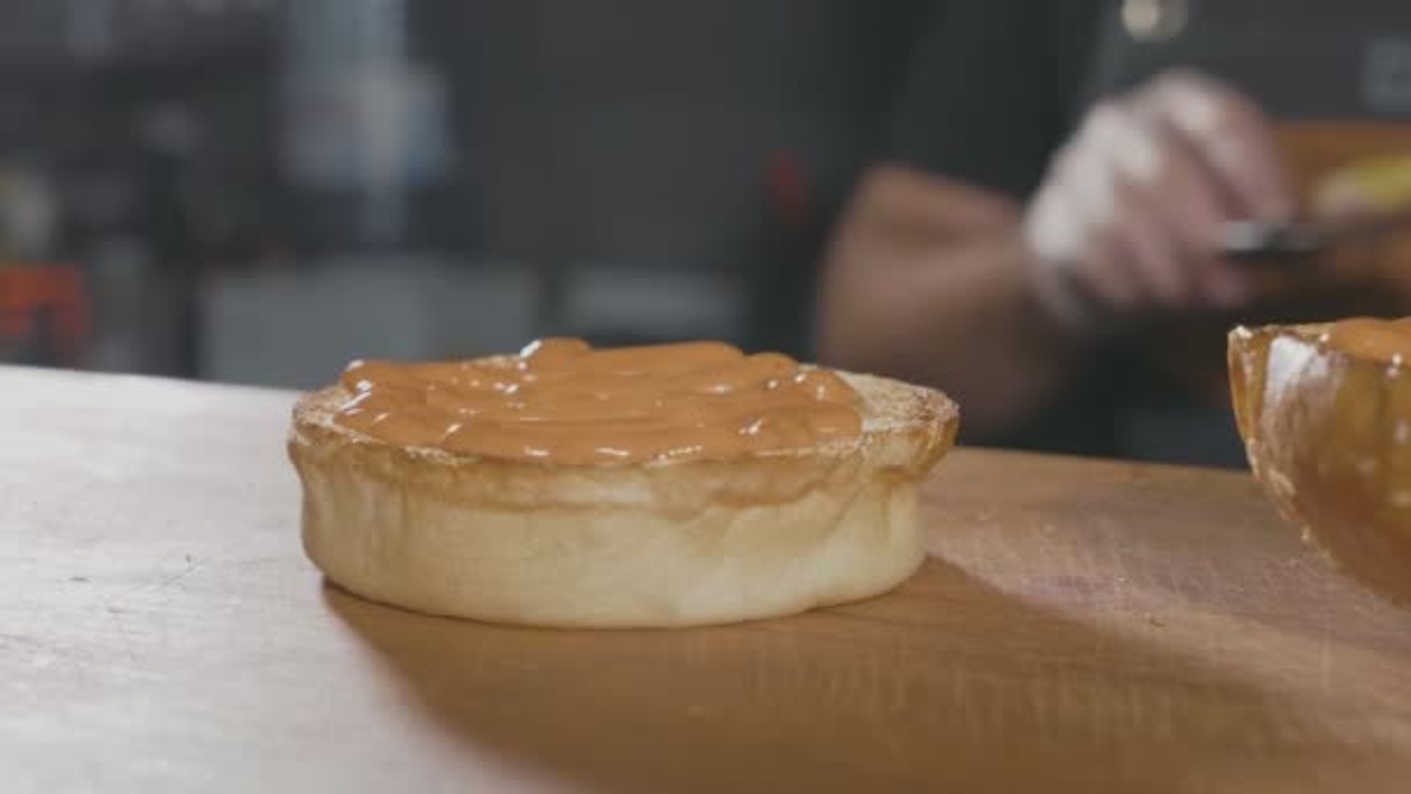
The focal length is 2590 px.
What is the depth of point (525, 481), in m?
0.44
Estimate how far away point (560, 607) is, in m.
0.44
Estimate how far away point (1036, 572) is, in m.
0.47
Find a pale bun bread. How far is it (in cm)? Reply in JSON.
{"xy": [623, 523], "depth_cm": 44.2}
